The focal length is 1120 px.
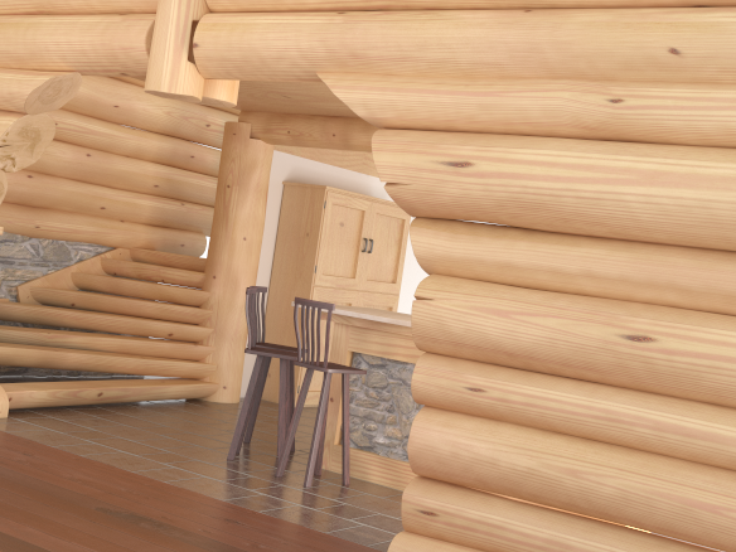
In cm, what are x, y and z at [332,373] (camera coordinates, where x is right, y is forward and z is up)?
(-26, 808, -71)

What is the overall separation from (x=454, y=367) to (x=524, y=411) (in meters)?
0.50

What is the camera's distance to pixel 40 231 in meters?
11.1

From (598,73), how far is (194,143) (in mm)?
7609

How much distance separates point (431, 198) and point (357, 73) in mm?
1035

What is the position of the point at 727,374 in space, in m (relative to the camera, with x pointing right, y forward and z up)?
(1.73, 5.43, -0.48)

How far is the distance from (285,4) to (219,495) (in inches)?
127

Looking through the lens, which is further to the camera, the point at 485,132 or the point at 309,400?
the point at 309,400

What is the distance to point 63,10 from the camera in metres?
8.46

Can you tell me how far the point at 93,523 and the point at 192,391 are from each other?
5.02 meters

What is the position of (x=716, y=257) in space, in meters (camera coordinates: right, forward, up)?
(1.75, 5.65, 0.09)

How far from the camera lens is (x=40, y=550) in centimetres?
550

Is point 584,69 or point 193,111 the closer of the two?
point 584,69

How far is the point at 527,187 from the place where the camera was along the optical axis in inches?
237

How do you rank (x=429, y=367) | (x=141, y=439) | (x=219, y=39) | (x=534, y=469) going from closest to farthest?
(x=534, y=469), (x=429, y=367), (x=219, y=39), (x=141, y=439)

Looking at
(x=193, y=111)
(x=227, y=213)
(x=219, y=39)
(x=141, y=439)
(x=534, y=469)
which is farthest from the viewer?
(x=193, y=111)

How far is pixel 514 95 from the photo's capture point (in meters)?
6.21

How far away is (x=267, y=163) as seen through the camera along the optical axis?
1166cm

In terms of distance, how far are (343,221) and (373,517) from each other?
5.53m

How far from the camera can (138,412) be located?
10.1 metres

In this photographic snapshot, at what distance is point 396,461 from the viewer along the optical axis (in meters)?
8.37

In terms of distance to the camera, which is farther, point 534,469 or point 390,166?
point 390,166

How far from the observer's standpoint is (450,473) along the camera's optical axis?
625 cm
